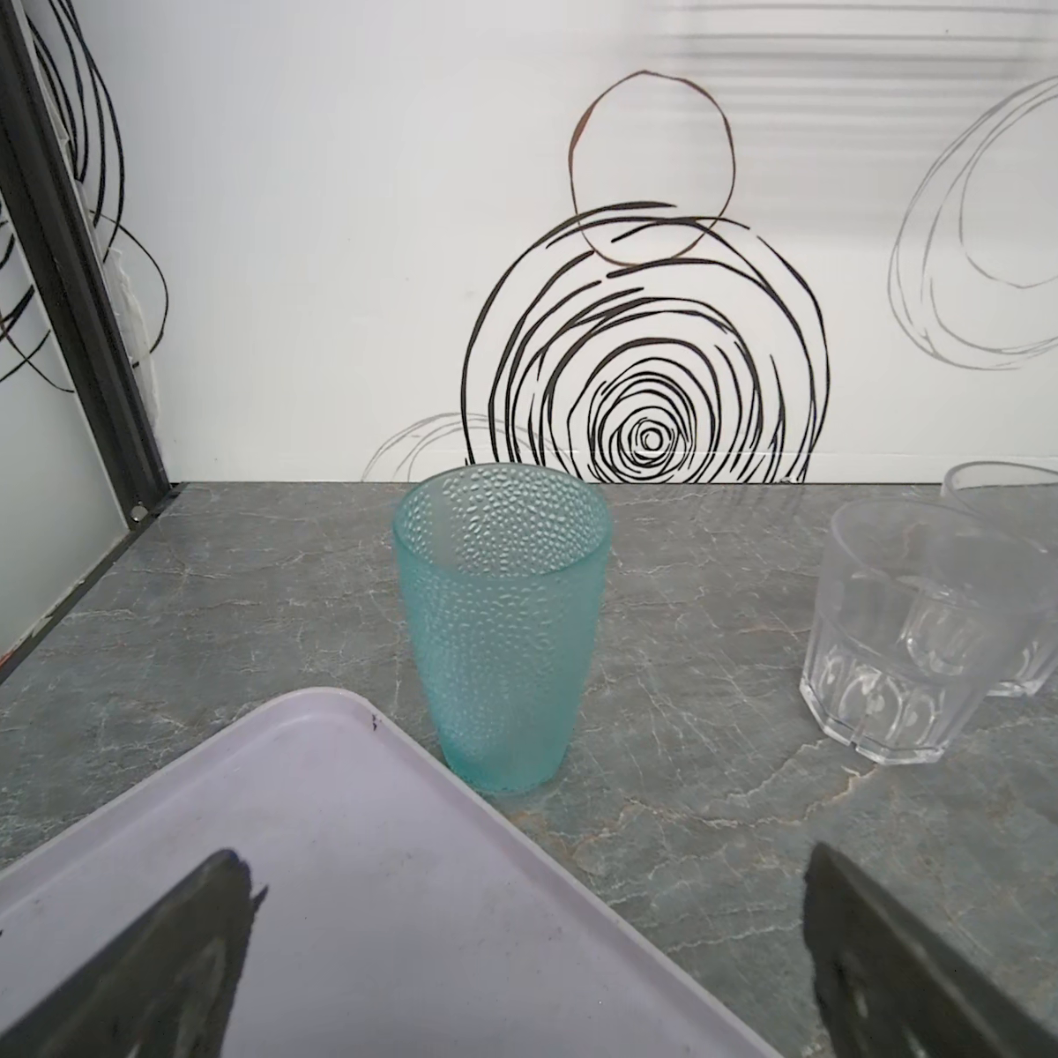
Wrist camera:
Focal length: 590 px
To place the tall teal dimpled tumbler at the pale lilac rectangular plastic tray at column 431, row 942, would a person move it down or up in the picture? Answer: Down.
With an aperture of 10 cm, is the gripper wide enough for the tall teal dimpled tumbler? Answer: Yes.
